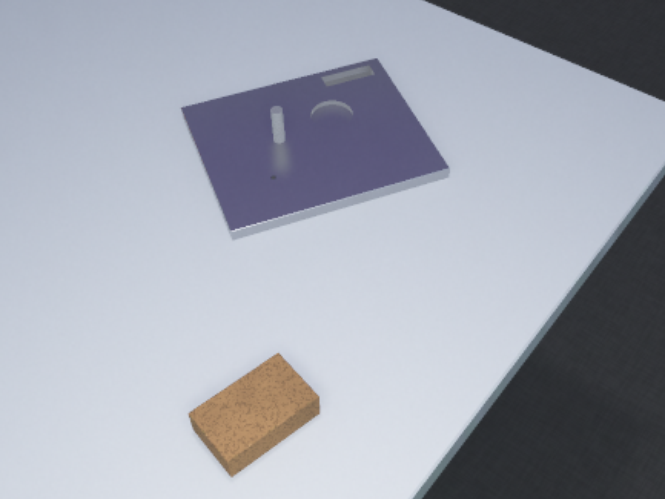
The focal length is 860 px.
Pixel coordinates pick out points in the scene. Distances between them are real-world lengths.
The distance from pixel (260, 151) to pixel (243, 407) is 28.1 centimeters.
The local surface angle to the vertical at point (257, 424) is 90 deg.
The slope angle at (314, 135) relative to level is 1 deg.
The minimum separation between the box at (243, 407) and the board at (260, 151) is 14.2 centimeters.
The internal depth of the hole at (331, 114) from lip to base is 0.5 centimeters.
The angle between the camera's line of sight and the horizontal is 50 deg.
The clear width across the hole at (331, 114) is 4.1 centimeters.
